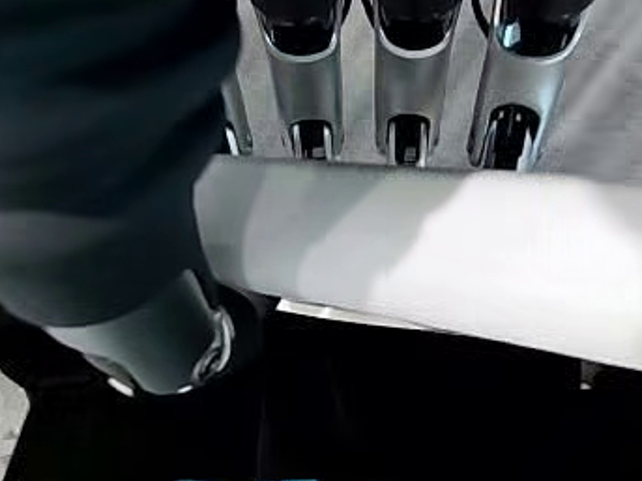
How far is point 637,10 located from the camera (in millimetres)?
586

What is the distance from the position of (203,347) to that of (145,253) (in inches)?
1.13

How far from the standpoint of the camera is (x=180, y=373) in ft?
0.32

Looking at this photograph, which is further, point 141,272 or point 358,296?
point 358,296

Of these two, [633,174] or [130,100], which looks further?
[633,174]

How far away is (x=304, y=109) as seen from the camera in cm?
14.3

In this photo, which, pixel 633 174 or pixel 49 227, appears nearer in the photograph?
pixel 49 227

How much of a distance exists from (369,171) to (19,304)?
57 millimetres

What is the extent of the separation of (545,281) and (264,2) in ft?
0.22

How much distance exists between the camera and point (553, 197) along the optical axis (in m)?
0.09

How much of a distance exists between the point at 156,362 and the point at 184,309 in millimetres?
11

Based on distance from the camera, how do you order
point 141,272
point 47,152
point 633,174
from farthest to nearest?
point 633,174 > point 141,272 > point 47,152

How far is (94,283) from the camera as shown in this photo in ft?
0.24

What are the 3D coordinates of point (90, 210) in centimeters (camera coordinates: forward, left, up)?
(6.3, 2.4, 0.3)

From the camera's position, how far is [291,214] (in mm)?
105

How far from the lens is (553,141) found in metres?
0.62

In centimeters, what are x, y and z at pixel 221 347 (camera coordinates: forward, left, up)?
(10.2, 1.7, -1.9)

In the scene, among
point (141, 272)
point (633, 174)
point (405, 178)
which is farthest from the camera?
point (633, 174)

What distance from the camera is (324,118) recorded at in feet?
0.48

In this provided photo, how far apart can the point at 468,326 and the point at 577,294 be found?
0.02 m

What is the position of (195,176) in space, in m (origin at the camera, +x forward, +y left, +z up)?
(0.074, 0.015, 0.008)

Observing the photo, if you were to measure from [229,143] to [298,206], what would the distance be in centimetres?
2.9

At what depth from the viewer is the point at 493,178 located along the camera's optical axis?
0.09 meters
